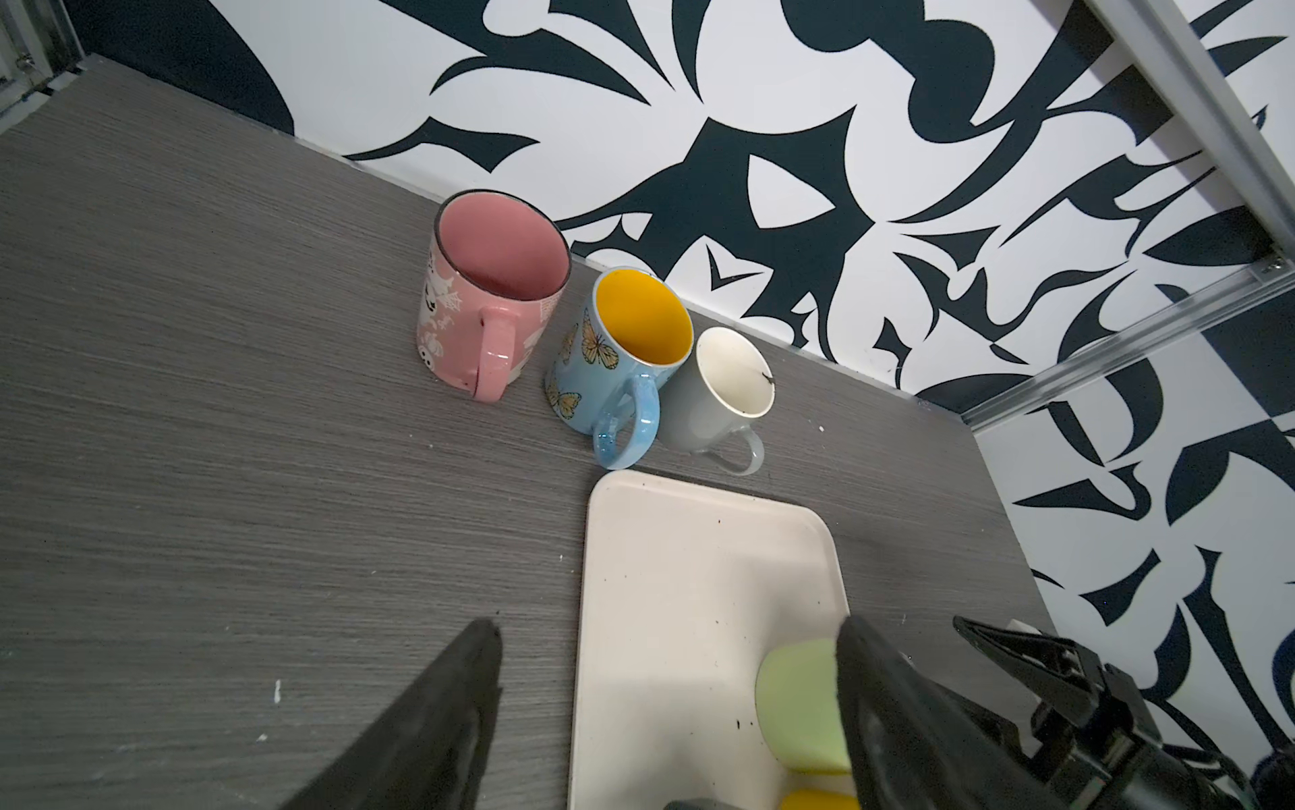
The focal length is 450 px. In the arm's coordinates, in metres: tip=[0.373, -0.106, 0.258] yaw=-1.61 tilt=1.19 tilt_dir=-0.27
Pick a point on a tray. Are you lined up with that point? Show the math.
Tray: pixel (701, 575)
Spot straight below the gripper: (452, 722)
Offset right in the picture ≈ 0.174 m
Offset up in the picture ≈ 0.102 m
Picture right, in the arm's axes = (cos(yaw), sin(yaw)) = (cos(-1.61), sin(-1.61)) = (-0.039, -0.999)
Picture up, in the arm's axes = (-sin(yaw), cos(yaw)) = (0.999, -0.039)
Move = offset right · picture right + offset up · picture up = 0.174 · (-0.039, -0.999) + 0.102 · (0.999, -0.039) = (0.095, -0.178) m
New position = tip + move = (0.373, -0.106) + (0.095, -0.178) = (0.468, -0.284) m
Length of the move = √(0.095² + (-0.178)²) = 0.202 m
Lined up (within 0.02 m)? 0.202 ≥ 0.02, so no
